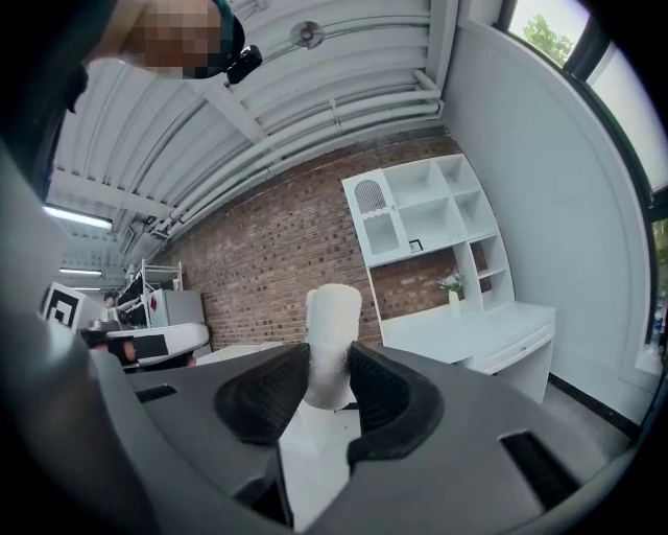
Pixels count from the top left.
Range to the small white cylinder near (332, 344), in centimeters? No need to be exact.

10cm

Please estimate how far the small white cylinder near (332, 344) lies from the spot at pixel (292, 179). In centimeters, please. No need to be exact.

180cm

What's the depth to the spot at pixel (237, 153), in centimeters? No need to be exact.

149cm

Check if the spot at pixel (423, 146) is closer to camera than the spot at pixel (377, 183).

no

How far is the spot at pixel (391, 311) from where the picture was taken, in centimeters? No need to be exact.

120cm

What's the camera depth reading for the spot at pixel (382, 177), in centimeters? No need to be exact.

99cm

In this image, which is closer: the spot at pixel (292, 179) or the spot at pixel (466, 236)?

the spot at pixel (466, 236)

